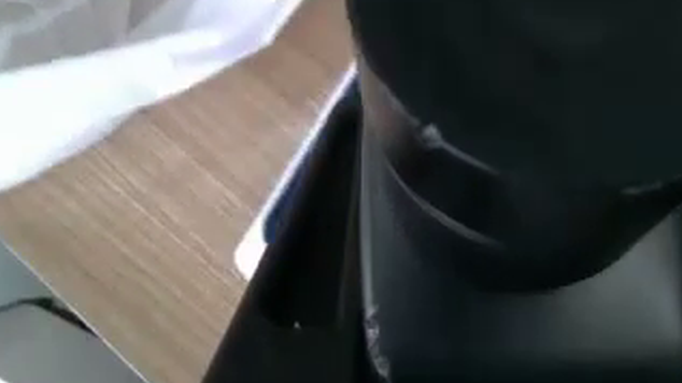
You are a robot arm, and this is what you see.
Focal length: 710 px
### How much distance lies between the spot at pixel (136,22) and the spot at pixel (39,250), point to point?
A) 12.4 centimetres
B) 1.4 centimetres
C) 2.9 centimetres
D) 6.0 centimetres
A

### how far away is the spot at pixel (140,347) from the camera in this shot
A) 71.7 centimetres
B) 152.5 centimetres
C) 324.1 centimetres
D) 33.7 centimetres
D

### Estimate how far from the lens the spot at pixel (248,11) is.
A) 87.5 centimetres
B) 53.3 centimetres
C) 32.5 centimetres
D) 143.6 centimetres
C

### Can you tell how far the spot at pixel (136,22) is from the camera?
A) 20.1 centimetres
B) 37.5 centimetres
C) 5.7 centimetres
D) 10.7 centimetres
B

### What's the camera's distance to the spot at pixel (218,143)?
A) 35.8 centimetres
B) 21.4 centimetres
A

